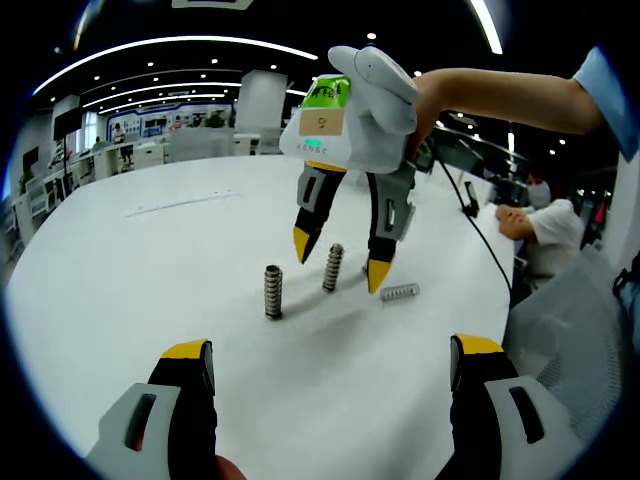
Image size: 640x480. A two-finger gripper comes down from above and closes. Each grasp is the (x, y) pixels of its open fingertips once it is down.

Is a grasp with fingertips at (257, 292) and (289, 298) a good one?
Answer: Yes

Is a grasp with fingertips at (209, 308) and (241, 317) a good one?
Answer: No

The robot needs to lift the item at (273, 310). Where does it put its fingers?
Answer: [[253, 295], [292, 295]]

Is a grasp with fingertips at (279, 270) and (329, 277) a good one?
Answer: No

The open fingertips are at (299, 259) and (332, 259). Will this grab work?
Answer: No

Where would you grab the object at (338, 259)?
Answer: [[315, 268], [349, 271]]

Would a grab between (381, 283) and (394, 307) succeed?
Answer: Yes

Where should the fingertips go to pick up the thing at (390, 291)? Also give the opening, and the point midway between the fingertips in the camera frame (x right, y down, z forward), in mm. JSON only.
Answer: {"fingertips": [[397, 283], [410, 303]], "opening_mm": 38, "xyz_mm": [95, 64, 256]}

